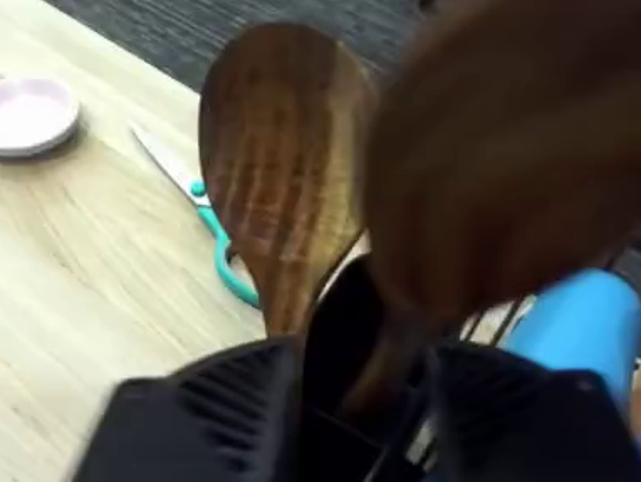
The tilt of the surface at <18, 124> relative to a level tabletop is 3 deg.
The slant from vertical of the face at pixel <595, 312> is 73 deg.
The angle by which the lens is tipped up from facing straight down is 39 deg.
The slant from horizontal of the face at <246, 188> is 39 deg.
